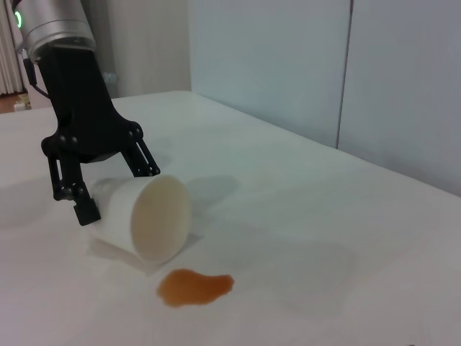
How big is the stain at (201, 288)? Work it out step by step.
Physical span ≈ 5.7 cm
Opposite edges: (158, 288), (231, 288)
Span in the image = 231 - 158 = 73 px
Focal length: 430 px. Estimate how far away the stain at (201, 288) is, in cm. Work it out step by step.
Depth = focal length * physical span / span in the image = 430 * 5.7 / 73 = 33.6 cm
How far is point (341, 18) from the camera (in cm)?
59.1
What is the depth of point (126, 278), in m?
0.35
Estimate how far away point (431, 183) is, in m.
0.54
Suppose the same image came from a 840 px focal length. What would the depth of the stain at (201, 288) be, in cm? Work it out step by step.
Depth = focal length * physical span / span in the image = 840 * 5.7 / 73 = 65.6 cm
